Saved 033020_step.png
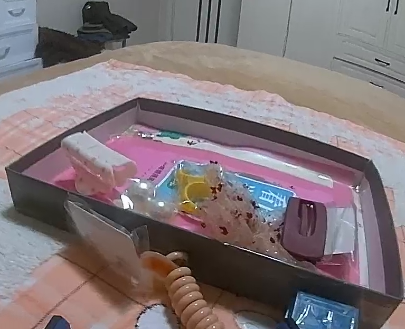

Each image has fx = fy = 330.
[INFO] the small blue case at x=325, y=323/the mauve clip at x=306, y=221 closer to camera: The small blue case
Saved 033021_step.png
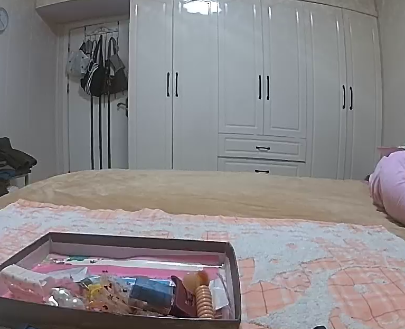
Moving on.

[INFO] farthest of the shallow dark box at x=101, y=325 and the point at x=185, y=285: The point at x=185, y=285
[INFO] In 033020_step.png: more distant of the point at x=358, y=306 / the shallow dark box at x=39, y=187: The shallow dark box at x=39, y=187
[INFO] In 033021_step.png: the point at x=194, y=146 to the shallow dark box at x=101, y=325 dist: 2.632 meters
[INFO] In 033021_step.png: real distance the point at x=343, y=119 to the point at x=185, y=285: 2.858 meters
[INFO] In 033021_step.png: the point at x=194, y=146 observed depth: 2.879 meters
